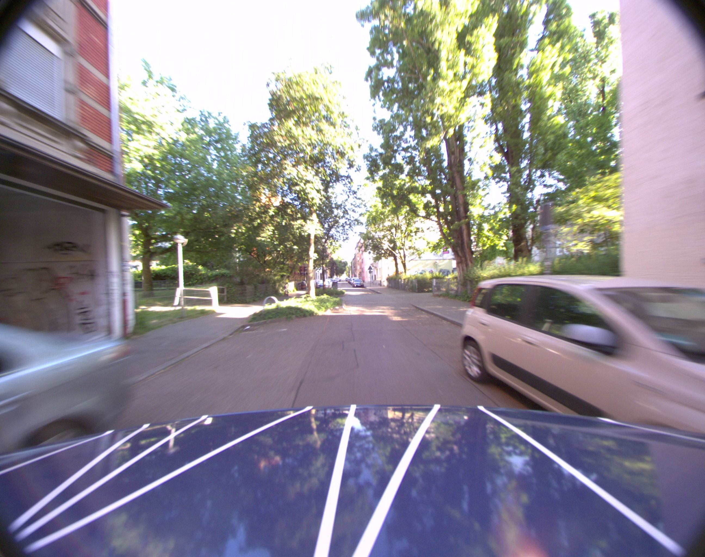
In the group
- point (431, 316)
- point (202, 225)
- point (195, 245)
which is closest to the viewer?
point (431, 316)

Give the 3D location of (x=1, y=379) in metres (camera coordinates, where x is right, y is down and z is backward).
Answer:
(-2.22, 0.62, -1.56)

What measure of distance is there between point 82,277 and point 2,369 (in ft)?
21.3

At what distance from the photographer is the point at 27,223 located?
6054 millimetres

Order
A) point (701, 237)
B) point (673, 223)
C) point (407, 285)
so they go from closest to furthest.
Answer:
point (701, 237)
point (673, 223)
point (407, 285)

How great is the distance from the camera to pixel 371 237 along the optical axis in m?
30.8

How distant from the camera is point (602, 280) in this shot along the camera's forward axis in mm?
5825

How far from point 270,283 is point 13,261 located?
48.8 ft

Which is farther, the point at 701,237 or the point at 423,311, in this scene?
the point at 423,311

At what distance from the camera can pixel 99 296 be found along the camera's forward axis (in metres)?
6.14

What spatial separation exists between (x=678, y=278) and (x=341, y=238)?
2115 centimetres

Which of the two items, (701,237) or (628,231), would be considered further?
(628,231)

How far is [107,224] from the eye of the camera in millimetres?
6262

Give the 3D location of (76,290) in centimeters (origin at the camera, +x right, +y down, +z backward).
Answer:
(-696, 23, -620)

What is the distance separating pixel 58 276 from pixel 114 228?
1.70m

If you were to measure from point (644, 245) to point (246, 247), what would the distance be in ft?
87.3

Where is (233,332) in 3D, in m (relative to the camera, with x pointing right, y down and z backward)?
(-3.84, 1.63, -7.90)

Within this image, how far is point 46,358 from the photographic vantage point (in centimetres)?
214

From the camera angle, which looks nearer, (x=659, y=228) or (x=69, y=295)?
(x=659, y=228)

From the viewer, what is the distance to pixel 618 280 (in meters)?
5.45

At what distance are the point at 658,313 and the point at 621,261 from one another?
5.10 m

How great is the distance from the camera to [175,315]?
10.4 metres

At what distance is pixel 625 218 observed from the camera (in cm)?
524
